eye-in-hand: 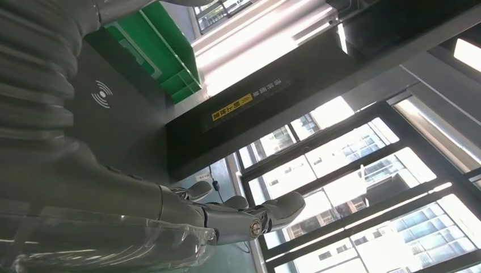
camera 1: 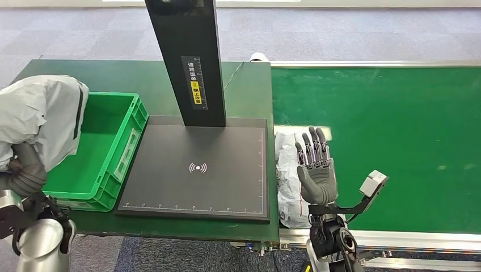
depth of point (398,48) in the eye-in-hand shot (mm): 404
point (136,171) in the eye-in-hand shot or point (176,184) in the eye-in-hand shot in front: point (136,171) in the eye-in-hand shot
